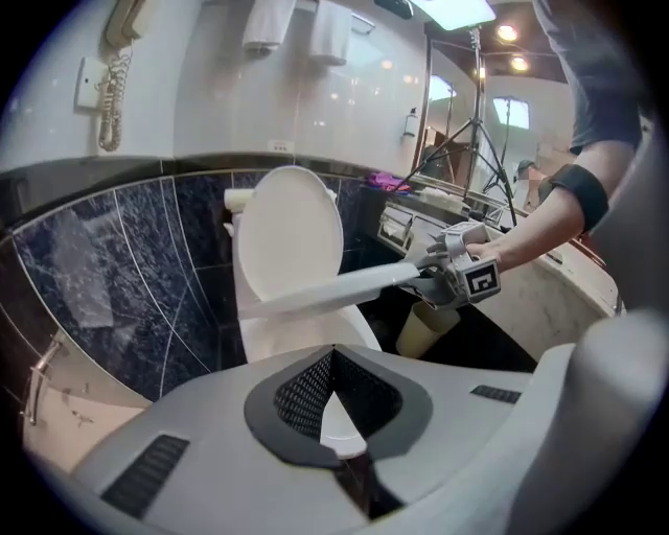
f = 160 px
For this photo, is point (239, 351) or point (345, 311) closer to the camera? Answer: point (345, 311)
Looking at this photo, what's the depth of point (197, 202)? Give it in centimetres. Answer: 47.4
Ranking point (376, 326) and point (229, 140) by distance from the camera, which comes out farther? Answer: point (376, 326)
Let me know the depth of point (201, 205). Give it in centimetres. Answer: 48.7
